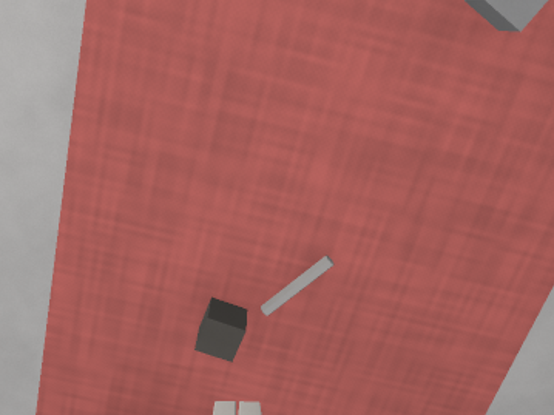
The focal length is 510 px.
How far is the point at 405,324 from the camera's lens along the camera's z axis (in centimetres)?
29.3

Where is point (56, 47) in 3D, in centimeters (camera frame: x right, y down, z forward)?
(-10.4, -7.5, 23.6)

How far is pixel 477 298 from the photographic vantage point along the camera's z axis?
11.35 inches

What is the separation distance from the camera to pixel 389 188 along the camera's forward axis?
0.869 ft

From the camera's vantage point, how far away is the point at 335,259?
27.8 centimetres

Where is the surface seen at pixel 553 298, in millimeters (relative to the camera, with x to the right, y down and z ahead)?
(152, 50, 290)

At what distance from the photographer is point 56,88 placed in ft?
0.80

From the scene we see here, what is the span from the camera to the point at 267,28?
23.6 cm

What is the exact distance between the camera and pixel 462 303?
0.29m

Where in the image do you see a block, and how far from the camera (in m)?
(221, 329), 0.266 m

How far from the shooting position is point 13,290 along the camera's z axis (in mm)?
280
